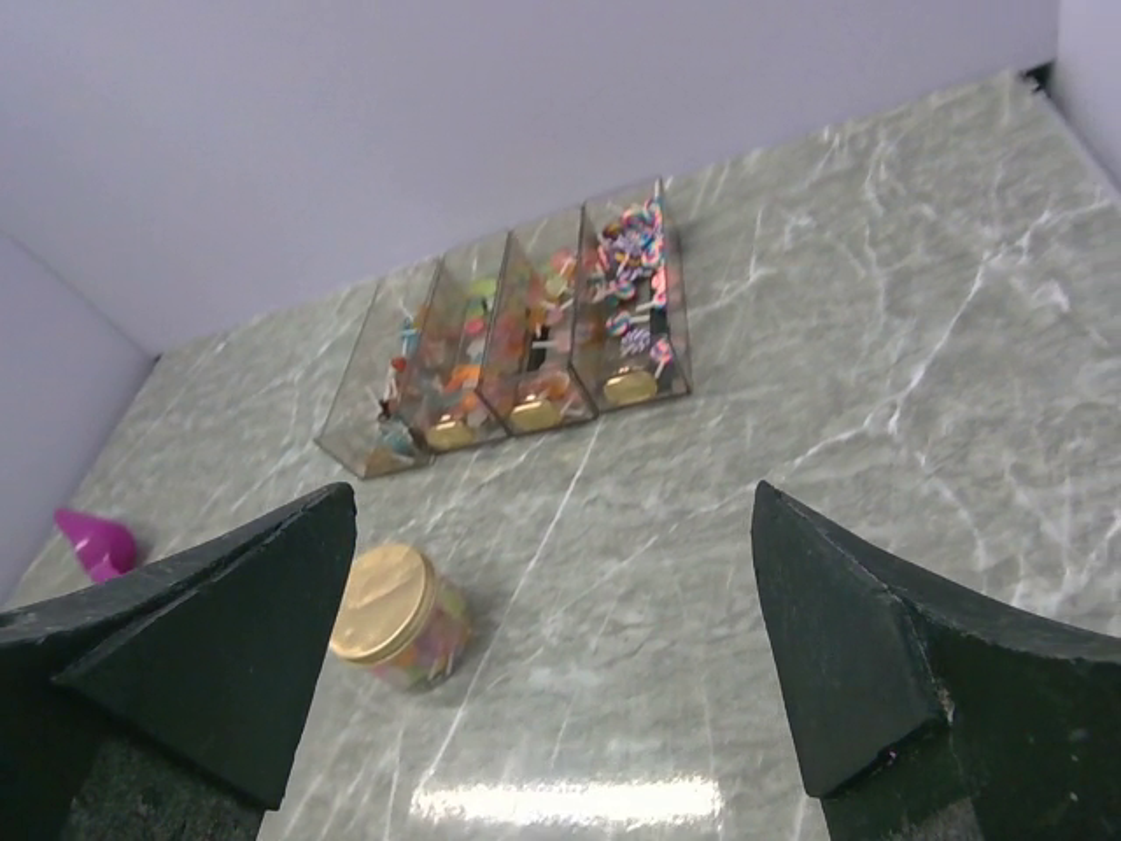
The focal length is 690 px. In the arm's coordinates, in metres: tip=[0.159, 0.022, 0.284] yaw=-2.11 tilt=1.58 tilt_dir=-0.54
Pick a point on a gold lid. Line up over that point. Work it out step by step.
Gold lid: pixel (391, 586)
Spot straight below the gripper: (798, 787)
Offset right in the image: about -0.225 m
Offset up in the image: about 0.125 m
Image right, in the arm's axes = (cos(yaw), sin(yaw)) = (cos(-2.11), sin(-2.11)) = (-0.513, -0.858)
Image up, in the arm's axes = (-sin(yaw), cos(yaw)) = (0.858, -0.513)
Move = offset right * image right + offset up * image up = -0.225 * (-0.513, -0.858) + 0.125 * (0.858, -0.513) = (0.223, 0.129) m
Goal = tip + move = (0.159, 0.022) + (0.223, 0.129) = (0.382, 0.151) m
Distance to move = sqrt(0.223^2 + 0.129^2) = 0.258 m
Lined up before the move (within 0.02 m)? 0.258 >= 0.02, so no
